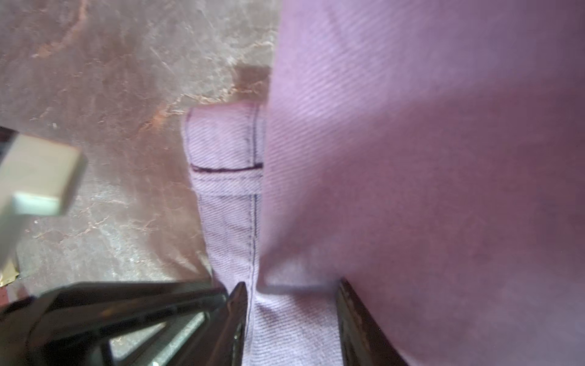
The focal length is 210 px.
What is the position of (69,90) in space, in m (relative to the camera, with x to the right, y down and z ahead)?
(-0.204, -0.076, 0.192)

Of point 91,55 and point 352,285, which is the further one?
point 91,55

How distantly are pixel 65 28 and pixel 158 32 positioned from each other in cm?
11.8

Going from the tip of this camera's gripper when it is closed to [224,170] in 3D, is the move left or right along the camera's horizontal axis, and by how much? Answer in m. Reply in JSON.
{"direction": "left", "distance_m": 0.031}

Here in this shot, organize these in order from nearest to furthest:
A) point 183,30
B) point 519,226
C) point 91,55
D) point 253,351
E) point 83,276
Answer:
point 519,226
point 253,351
point 183,30
point 91,55
point 83,276

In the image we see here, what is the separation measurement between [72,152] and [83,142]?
14.0 centimetres

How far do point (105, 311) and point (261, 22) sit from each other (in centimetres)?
14.7

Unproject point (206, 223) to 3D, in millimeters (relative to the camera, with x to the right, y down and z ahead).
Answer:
(-48, 25, 119)

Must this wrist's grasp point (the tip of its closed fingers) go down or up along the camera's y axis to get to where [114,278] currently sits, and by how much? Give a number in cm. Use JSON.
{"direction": "down", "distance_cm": 4.6}

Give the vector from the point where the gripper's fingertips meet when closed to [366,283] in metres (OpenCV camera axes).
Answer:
(0.037, -0.004, 0.002)

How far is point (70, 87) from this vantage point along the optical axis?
190 mm

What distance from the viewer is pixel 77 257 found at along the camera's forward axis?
0.236 meters

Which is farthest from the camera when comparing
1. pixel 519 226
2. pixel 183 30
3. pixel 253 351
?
pixel 183 30

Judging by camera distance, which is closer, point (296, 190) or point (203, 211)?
point (296, 190)

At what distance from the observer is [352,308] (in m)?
0.076

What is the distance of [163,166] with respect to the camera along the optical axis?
157 mm

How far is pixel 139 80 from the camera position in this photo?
6.02 inches

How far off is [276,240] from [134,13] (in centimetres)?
17.7

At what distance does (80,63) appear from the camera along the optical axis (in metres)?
0.178

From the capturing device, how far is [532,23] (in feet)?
0.229

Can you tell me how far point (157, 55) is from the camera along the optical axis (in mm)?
143

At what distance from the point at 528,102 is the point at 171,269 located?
0.753 feet

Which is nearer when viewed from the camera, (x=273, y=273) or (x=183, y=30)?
(x=273, y=273)

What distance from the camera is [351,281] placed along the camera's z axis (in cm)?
9.7

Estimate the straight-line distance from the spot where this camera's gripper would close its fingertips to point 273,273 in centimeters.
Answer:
1.4

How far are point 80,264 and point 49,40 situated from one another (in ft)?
0.714

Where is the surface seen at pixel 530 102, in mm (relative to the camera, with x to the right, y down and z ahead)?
(86, -25, 73)
